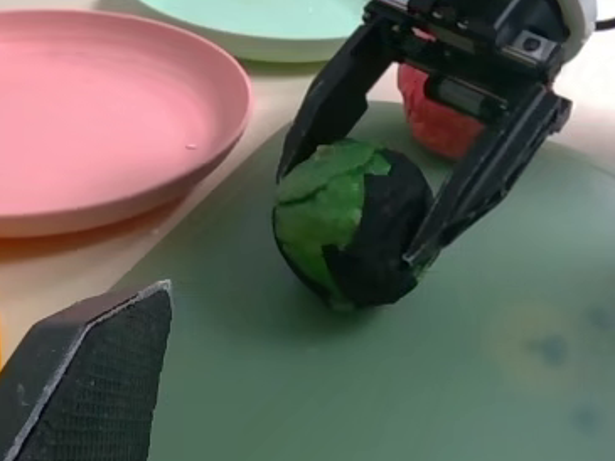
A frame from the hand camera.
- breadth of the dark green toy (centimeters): 4.8
